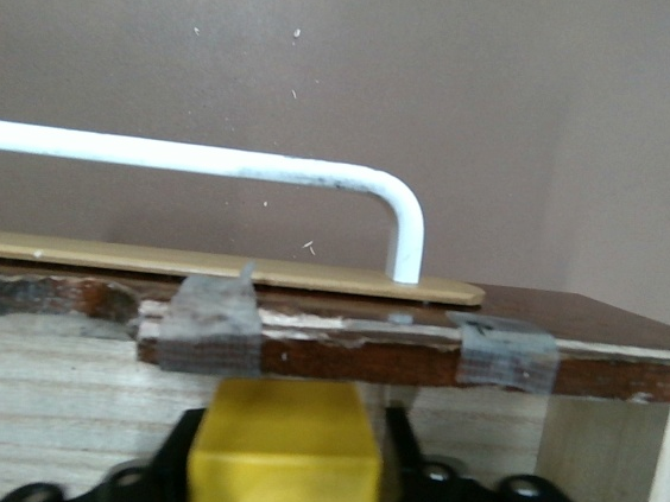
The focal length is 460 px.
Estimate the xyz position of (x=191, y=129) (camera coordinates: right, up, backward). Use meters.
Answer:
(-0.081, 0.069, -0.261)

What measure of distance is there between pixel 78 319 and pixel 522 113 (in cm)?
26.1

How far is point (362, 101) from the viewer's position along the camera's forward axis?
0.875 ft

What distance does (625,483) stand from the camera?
131 millimetres

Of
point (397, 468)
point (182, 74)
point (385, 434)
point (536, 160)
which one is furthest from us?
point (536, 160)

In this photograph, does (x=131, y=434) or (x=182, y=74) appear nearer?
(x=131, y=434)

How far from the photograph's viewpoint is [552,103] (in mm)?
277

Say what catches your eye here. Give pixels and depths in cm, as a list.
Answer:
- smooth yellow block (282,468): 11.6 cm

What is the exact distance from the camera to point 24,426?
156mm

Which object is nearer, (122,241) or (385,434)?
(385,434)

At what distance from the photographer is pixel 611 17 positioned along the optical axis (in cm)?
27.2

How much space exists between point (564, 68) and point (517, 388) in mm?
246

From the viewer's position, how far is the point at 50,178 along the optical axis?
10.22 inches

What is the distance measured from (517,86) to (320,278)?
216mm

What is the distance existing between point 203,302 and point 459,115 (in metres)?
0.223

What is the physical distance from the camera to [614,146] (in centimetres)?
28.5

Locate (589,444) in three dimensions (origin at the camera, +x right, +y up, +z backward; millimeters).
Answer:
(82, -62, -147)

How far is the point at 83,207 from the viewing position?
263 millimetres
